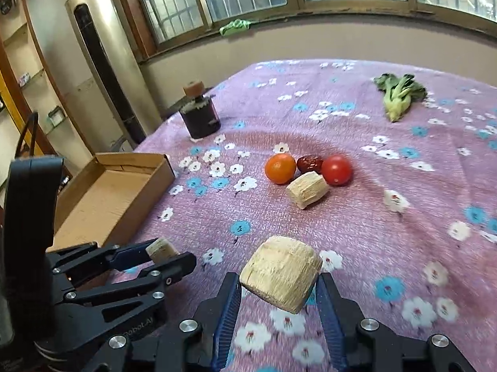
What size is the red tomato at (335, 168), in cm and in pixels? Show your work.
Real size ≈ 3.0 cm
Endpoints: (328, 157), (345, 183)
Size in the image = √((345 - 328)² + (183 - 157)²) = 31 px
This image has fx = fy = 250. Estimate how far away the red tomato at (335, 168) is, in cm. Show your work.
Distance from the camera = focal length × real size / size in the image = 250 × 3.0 / 31 = 24.2 cm
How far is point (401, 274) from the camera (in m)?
0.166
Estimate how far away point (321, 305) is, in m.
0.106
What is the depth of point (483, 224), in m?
0.169
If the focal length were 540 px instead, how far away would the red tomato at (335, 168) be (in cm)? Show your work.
Distance from the camera = focal length × real size / size in the image = 540 × 3.0 / 31 = 52.3 cm
